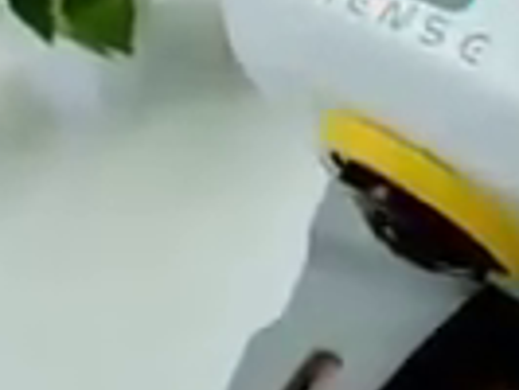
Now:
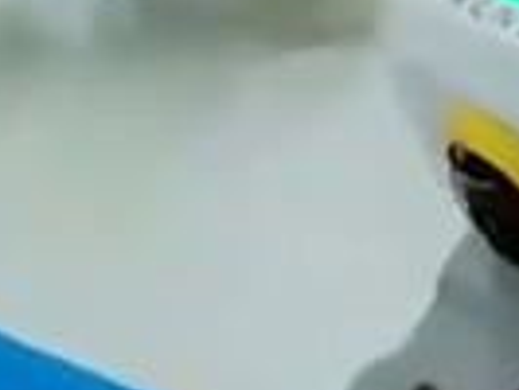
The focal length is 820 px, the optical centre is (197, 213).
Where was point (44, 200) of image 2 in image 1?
[97, 291]
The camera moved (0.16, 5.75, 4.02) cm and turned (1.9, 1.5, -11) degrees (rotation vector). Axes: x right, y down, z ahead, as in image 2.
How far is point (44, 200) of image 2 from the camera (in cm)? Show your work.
Same point in image 1: (97, 291)
Lens distortion: small
Without the rotation = (97, 291) rotated by (-1.9, -1.5, 11) degrees = (59, 296)
Shift in y = 296 − 200 = 96 px
Pixels from centre = 296 − 213 = 83 px
Depth = (focal length × move down − pixels from centre × move ahead) ÷ shift = (820 × 5.75 − 83 × 4.02) ÷ 96 = (4715 − 333.66) ÷ 96 = 4381.34 ÷ 96 = 45.6 cm
